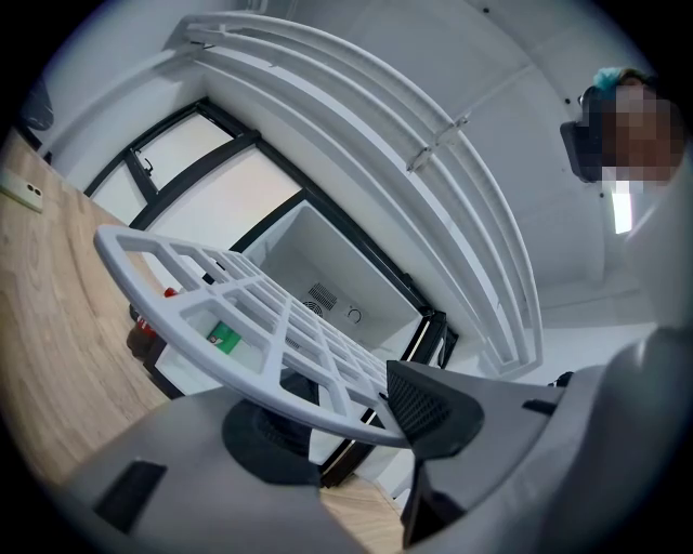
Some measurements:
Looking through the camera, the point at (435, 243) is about 1101 mm away.
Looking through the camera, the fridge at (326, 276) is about 505 mm away.
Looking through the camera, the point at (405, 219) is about 1006 mm away.
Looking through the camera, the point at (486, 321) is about 1303 mm away.
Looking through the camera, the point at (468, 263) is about 1063 mm away.
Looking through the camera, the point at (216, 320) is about 308 mm away.
